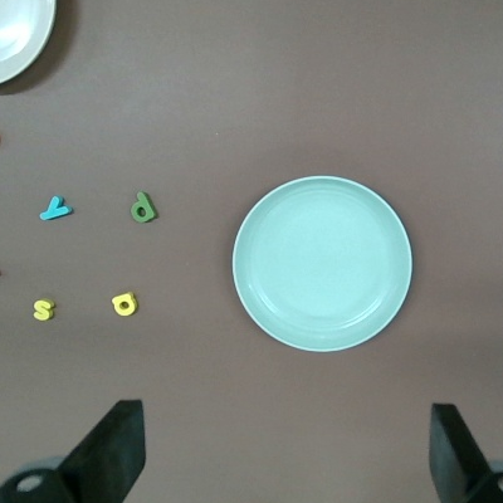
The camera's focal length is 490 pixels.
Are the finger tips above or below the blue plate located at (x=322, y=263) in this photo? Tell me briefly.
The finger tips appear below the blue plate located at (x=322, y=263) in the photo.
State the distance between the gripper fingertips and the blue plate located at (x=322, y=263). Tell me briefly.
The blue plate lies roughly 39.7 centimeters from the fingertips.
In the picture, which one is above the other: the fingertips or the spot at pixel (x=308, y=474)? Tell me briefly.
The fingertips appear above the spot at pixel (x=308, y=474) in the picture.
